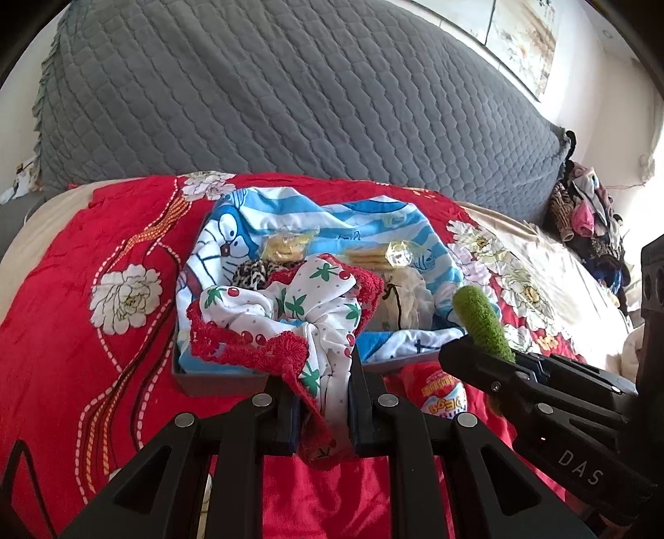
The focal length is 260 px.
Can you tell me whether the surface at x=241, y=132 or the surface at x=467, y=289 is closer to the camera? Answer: the surface at x=467, y=289
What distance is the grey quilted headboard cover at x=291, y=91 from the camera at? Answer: 44.0 cm
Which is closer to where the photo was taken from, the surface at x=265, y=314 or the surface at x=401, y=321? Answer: the surface at x=265, y=314
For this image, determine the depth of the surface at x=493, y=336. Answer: 11.0 cm
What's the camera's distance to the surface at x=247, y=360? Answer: 9.5 cm
